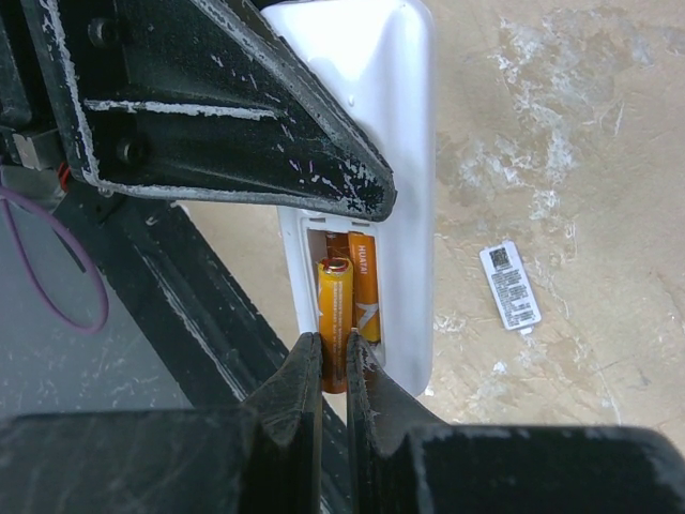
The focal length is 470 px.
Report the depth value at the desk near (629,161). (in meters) Around 0.283 m
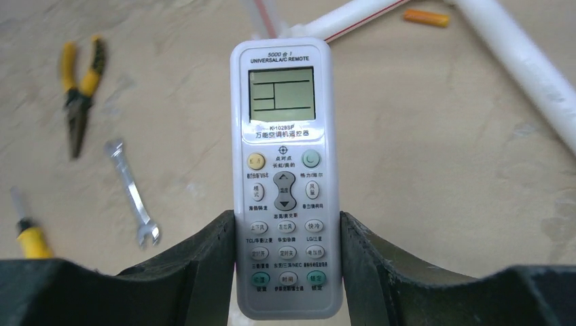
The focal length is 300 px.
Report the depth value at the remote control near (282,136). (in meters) Around 0.134 m
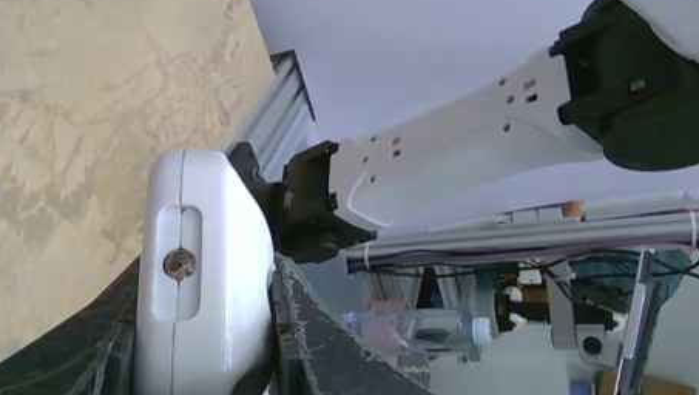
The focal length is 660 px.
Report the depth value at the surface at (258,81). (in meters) Around 0.737 m
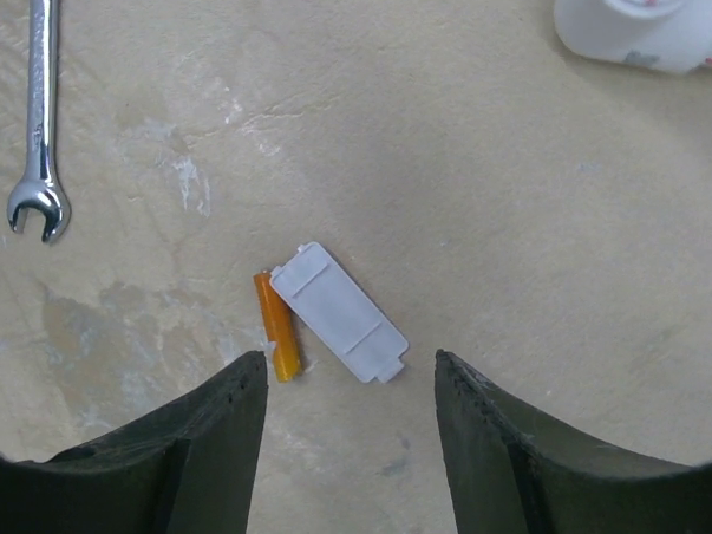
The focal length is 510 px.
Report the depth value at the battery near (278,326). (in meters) Around 0.197 m
